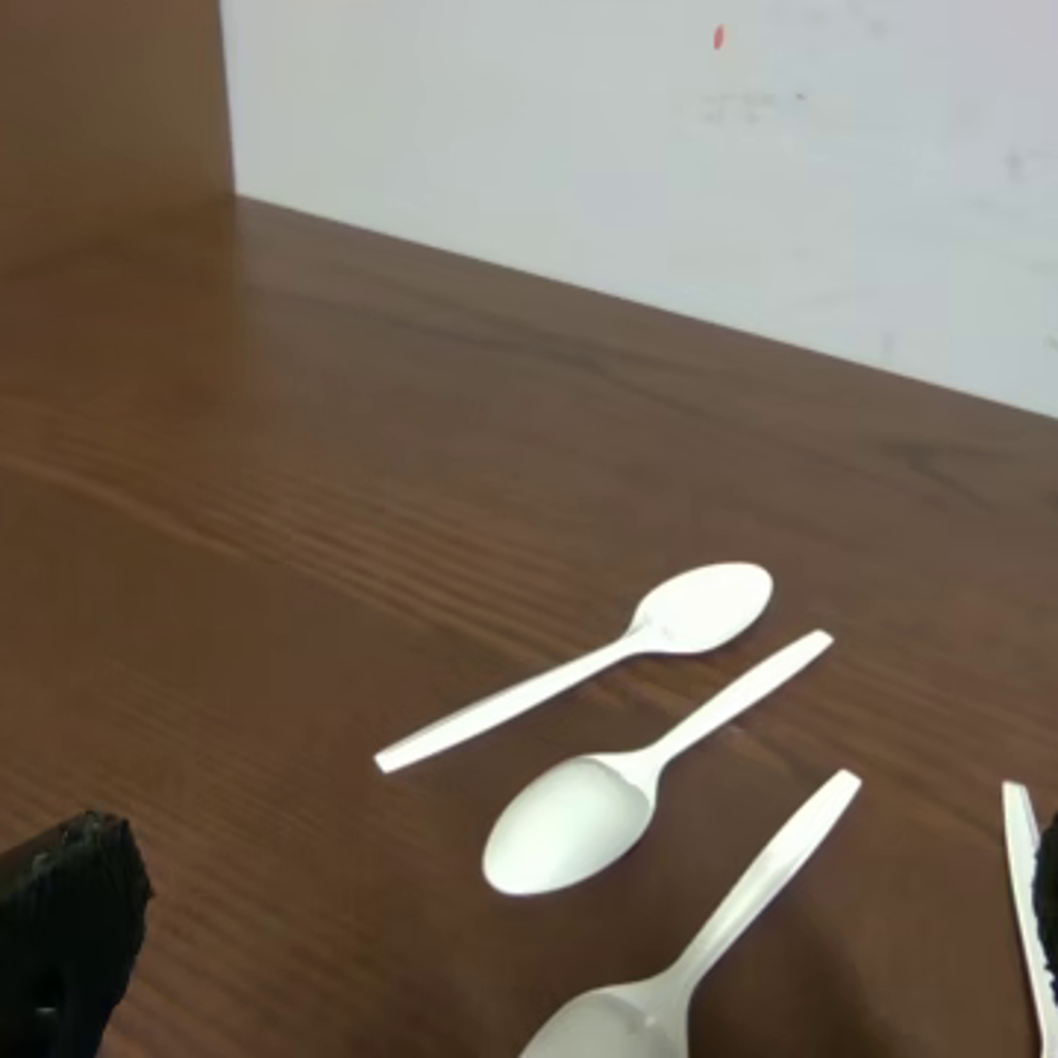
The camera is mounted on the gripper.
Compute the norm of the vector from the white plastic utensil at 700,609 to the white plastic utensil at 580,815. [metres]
0.105 meters.
